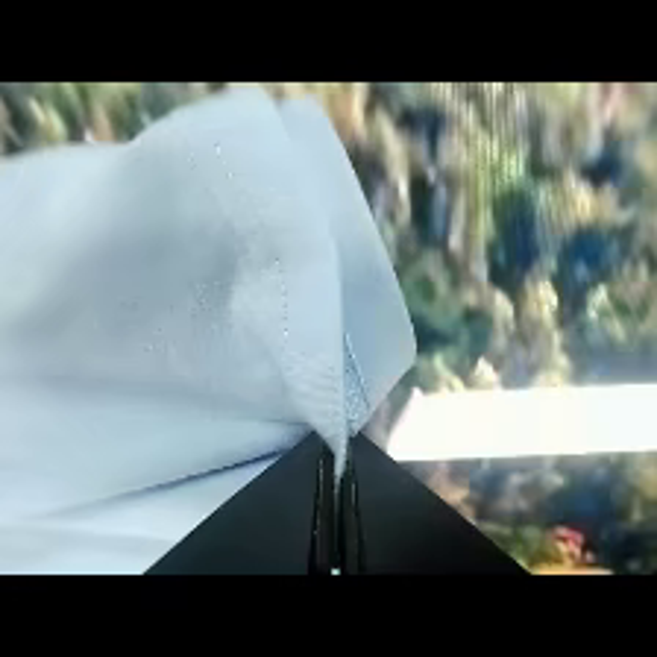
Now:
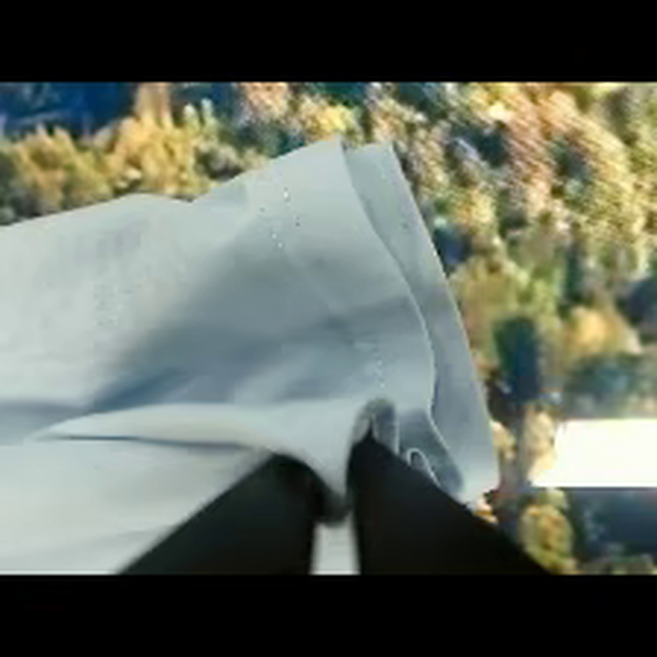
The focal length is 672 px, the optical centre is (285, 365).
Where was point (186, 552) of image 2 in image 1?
on the gripper
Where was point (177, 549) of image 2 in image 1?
on the gripper
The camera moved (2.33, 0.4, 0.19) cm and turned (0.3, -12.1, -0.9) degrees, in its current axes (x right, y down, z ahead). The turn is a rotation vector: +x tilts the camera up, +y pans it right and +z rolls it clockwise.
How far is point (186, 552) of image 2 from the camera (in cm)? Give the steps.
In image 1: it moves with the camera, so can't triangulate
Depth ≈ 10.7 cm
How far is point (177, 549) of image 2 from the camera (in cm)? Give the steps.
In image 1: it moves with the camera, so can't triangulate
Depth ≈ 10.8 cm
